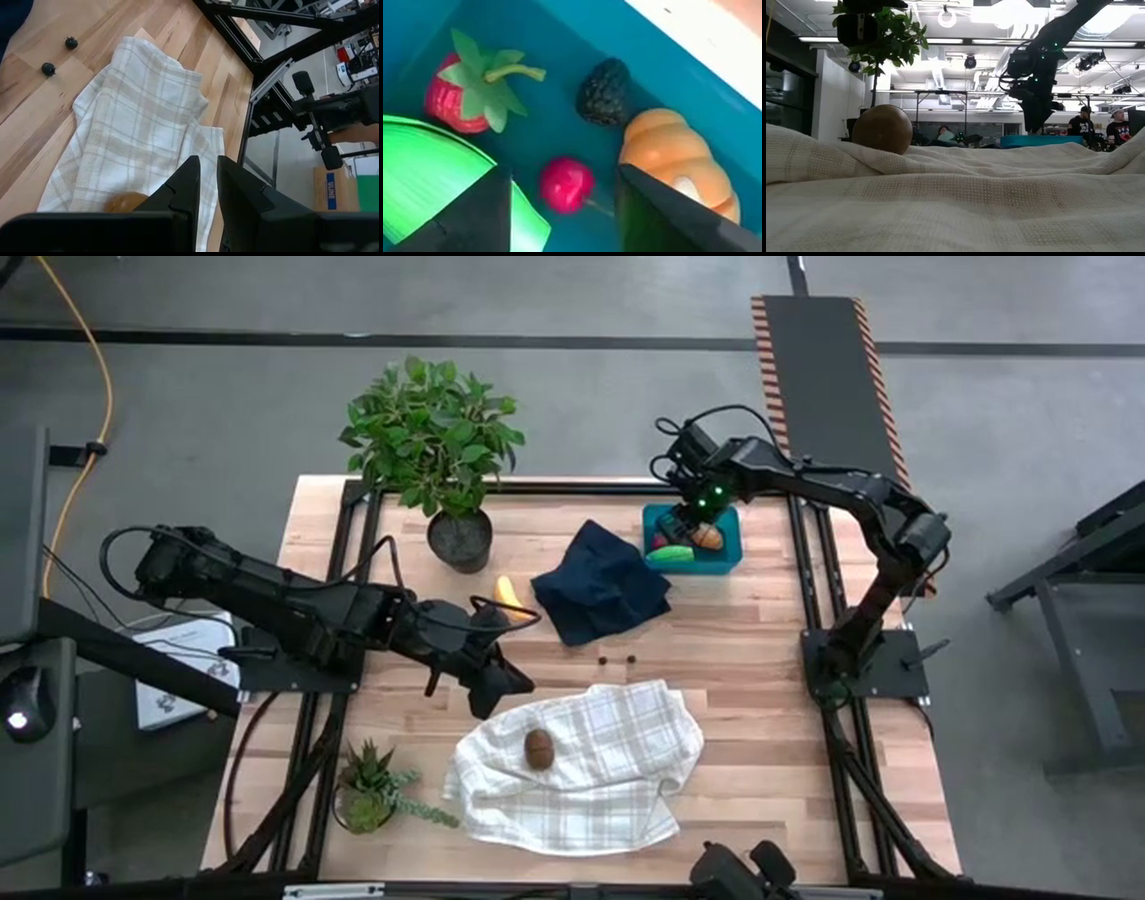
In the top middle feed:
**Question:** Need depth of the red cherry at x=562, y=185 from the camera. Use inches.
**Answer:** Approximately 7.1 inches.

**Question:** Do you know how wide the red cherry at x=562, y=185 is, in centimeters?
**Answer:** It's about 2.3 centimeters across.

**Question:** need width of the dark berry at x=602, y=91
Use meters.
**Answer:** 0.019 meters

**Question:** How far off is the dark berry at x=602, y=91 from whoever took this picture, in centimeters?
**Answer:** Estimated at 16.7 centimeters.

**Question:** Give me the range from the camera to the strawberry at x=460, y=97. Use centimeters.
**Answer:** 15.7 centimeters from the camera.

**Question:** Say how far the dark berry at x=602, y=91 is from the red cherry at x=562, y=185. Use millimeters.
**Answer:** Somewhere around 44 millimeters.

